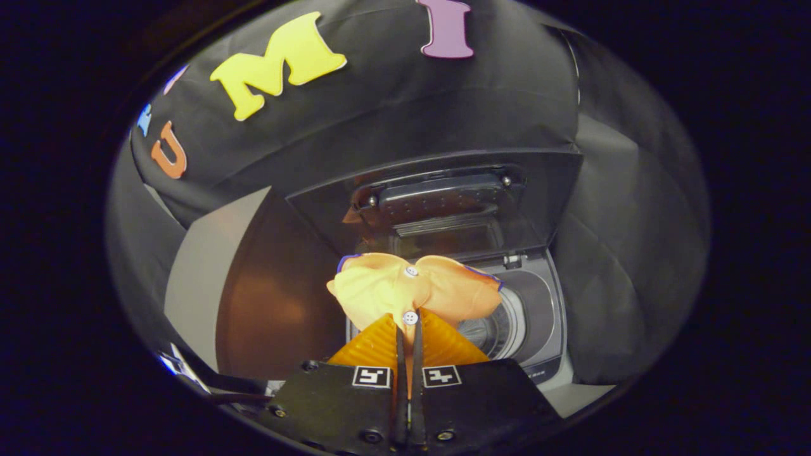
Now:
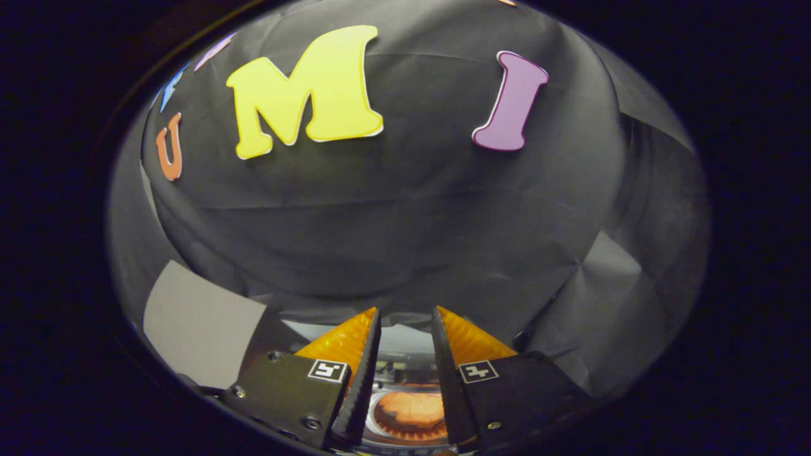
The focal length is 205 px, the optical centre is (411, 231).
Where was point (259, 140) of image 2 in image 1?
[252, 101]
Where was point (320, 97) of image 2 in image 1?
[292, 58]
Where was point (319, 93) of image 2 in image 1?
[291, 56]
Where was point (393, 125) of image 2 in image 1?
[354, 58]
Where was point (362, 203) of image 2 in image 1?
[349, 120]
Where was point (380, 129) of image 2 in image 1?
[345, 62]
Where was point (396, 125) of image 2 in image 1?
[357, 57]
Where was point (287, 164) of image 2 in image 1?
[279, 110]
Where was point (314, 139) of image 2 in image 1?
[297, 84]
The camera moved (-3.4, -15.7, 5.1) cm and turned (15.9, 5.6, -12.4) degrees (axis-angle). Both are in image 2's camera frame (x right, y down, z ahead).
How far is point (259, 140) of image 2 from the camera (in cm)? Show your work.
In image 1: (252, 101)
Lens distortion: too large to triangulate
Depth ~ 31.3 cm
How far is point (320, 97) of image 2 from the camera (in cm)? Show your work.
In image 1: (292, 58)
Lens distortion: too large to triangulate
Depth ~ 26.5 cm
